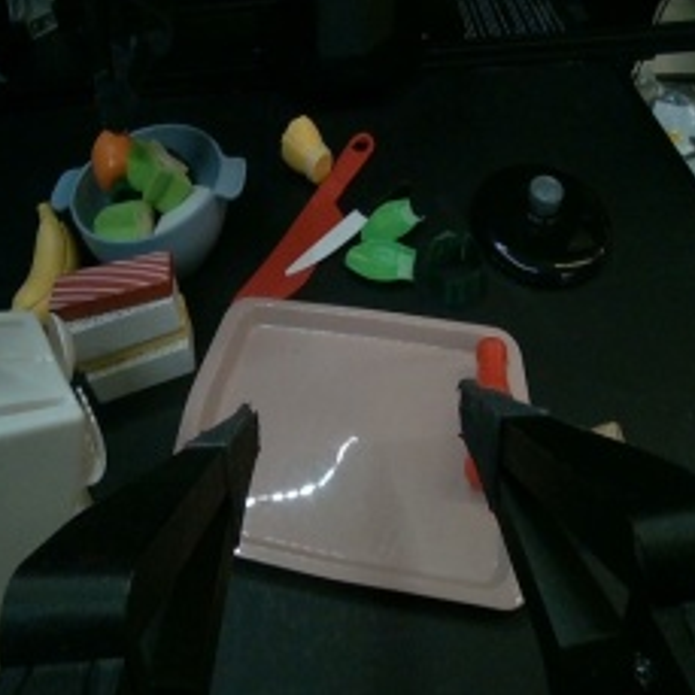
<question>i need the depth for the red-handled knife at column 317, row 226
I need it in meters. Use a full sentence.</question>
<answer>The red-handled knife at column 317, row 226 has a depth from the camera of 0.408 m.</answer>
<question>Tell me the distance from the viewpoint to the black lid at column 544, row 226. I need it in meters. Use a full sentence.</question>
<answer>The black lid at column 544, row 226 has a depth from the camera of 0.384 m.</answer>
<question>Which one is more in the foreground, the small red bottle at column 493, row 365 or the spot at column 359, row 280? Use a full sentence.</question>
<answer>Of the two, the small red bottle at column 493, row 365 and the spot at column 359, row 280, the one nearest the camera is the small red bottle at column 493, row 365.</answer>
